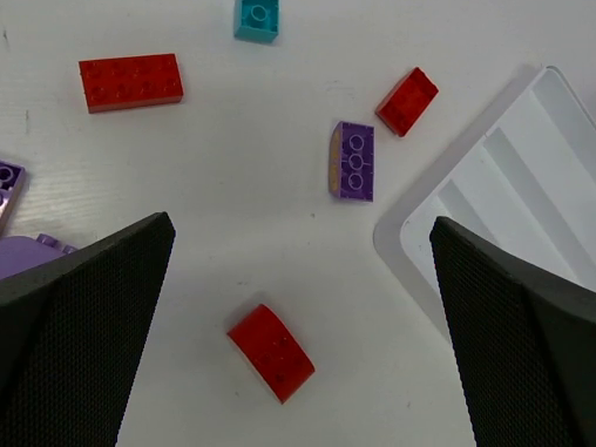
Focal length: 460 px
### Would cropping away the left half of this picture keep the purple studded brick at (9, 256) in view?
No

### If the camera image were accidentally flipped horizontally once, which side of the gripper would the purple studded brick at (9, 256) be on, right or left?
Right

